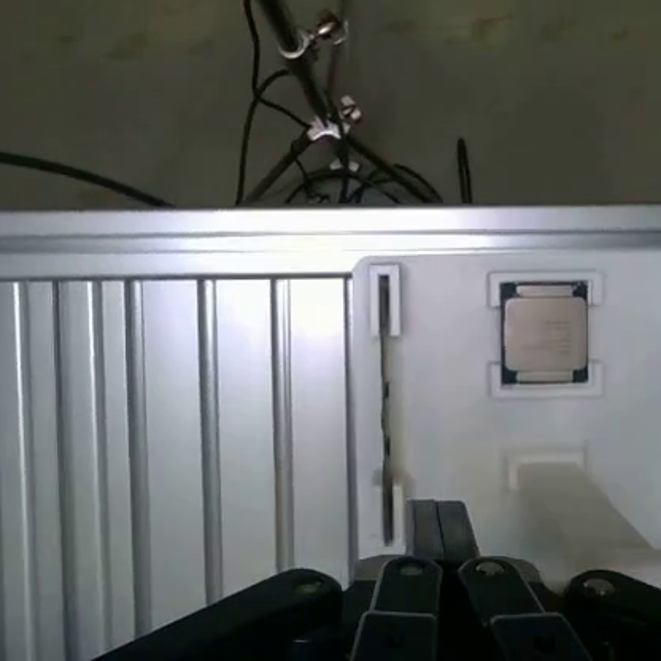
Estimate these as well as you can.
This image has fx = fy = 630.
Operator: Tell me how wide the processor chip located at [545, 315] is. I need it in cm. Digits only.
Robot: 4.4
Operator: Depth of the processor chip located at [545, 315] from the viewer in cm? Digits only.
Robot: 31.7
